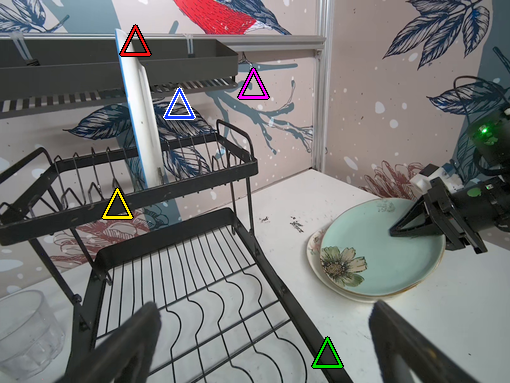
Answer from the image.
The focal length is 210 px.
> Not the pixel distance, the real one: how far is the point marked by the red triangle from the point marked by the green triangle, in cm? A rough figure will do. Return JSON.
{"result_cm": 58}
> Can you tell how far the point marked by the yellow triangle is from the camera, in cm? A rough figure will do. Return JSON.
{"result_cm": 23}
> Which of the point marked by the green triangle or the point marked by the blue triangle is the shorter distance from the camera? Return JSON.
{"result": "point marked by the green triangle"}
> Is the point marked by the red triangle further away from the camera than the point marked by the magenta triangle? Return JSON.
{"result": false}
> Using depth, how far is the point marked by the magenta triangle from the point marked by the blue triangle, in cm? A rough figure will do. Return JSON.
{"result_cm": 23}
